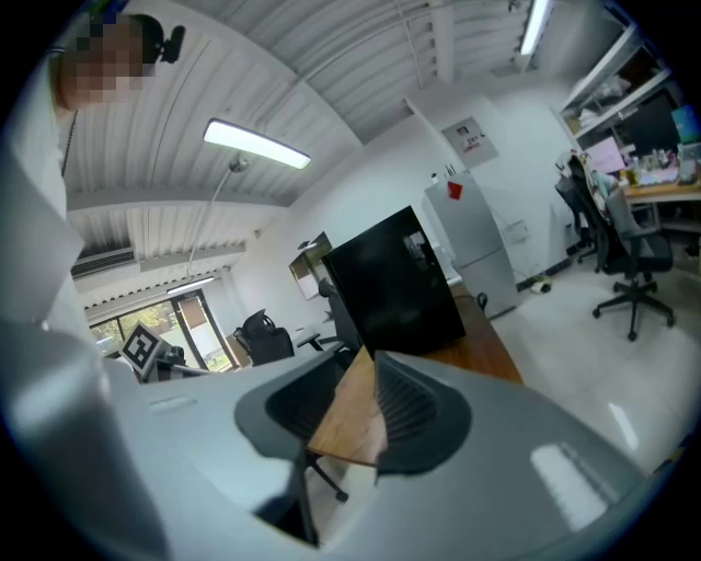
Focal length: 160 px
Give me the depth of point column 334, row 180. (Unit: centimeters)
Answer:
240.0 cm.
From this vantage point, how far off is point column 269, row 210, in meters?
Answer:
2.996 m.
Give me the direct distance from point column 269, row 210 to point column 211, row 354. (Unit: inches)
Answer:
174.4 in.
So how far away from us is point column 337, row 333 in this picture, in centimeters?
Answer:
150.5 cm.
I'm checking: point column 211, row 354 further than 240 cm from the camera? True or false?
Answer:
True.
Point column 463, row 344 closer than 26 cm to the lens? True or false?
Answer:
False.
